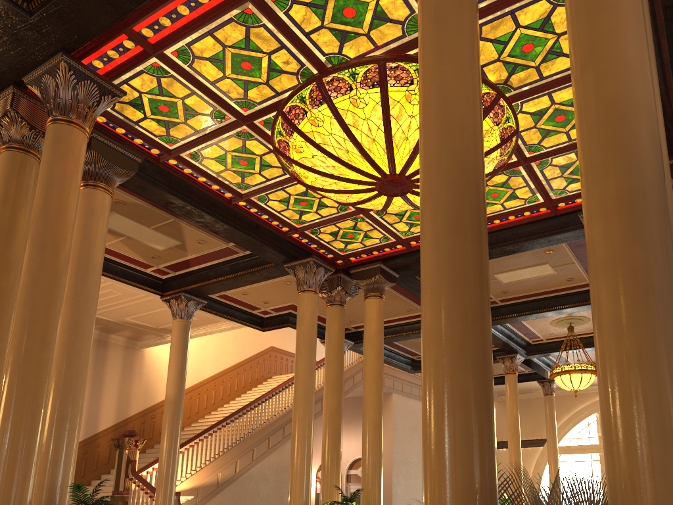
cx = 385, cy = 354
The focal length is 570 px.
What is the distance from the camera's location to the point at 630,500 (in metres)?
2.15

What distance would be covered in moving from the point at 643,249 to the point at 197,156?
6.41 metres

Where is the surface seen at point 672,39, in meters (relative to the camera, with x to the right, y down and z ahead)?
(2.56, -2.81, 5.10)

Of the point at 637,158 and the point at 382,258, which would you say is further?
the point at 382,258

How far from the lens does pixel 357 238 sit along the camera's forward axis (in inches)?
379

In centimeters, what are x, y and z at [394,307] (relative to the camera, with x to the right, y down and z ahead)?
(27, -108, 1316)

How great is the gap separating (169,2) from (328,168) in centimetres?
233

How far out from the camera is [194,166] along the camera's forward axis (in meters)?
7.48

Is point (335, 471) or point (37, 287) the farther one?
point (335, 471)

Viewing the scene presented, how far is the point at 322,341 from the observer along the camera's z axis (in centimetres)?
1457

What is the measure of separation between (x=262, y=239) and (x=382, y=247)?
2.07 m

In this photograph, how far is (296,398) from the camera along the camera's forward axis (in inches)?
365

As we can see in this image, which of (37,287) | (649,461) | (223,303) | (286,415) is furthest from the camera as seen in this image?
(286,415)

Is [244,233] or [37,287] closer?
[37,287]

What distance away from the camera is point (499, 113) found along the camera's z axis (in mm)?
6261

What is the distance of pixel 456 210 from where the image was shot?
9.30 feet

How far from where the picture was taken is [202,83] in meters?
6.01

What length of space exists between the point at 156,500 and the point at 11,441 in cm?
633

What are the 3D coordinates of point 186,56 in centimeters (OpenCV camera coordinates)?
(-196, -294, 565)

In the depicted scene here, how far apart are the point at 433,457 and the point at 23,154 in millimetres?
5574

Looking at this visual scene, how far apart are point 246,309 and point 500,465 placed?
610 inches

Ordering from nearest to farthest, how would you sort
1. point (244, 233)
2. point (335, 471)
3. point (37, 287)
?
1. point (37, 287)
2. point (244, 233)
3. point (335, 471)

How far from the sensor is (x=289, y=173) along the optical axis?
750 cm
